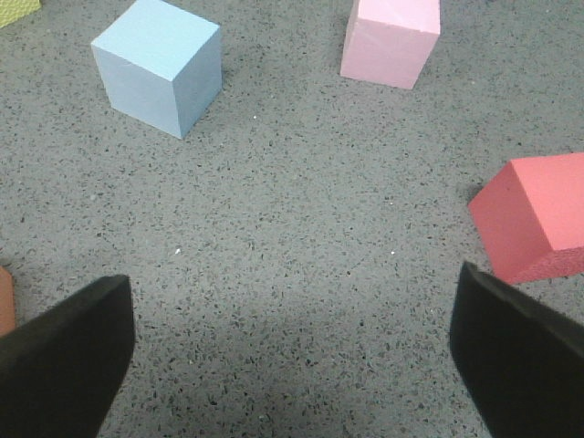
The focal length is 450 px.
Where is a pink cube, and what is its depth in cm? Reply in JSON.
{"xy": [527, 212], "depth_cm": 26.7}
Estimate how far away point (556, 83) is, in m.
0.403
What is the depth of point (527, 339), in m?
0.075
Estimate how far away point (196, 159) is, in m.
0.322
